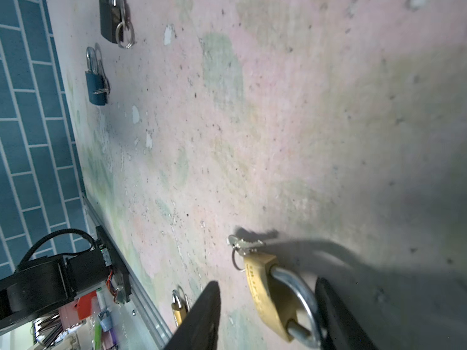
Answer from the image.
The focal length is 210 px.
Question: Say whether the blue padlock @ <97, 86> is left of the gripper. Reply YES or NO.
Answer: YES

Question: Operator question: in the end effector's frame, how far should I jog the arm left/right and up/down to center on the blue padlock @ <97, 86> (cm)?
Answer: left by 20.2 centimetres / up by 5.6 centimetres

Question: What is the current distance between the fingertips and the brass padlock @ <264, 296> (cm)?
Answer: 1.1 centimetres

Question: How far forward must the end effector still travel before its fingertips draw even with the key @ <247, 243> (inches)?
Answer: 1.2 inches

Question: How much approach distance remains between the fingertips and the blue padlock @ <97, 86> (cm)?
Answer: 21.7 centimetres

